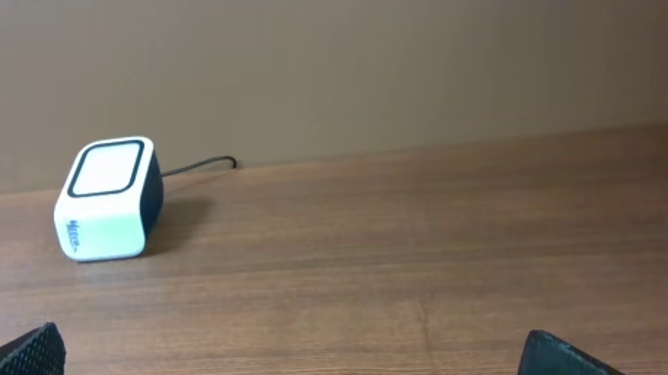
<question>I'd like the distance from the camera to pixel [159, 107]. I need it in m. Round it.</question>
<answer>0.59 meters</answer>
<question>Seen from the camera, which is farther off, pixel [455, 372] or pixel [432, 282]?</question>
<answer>Pixel [432, 282]</answer>
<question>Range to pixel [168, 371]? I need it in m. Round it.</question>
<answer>0.33 meters</answer>
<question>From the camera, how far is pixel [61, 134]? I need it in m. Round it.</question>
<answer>0.60 meters</answer>
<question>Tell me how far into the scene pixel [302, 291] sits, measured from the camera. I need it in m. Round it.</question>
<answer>0.40 meters</answer>
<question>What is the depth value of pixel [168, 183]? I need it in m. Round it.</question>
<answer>0.61 meters</answer>
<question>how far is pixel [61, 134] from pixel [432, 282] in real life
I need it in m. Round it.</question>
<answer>0.51 meters</answer>
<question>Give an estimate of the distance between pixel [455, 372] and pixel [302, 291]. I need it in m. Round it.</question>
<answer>0.14 meters</answer>
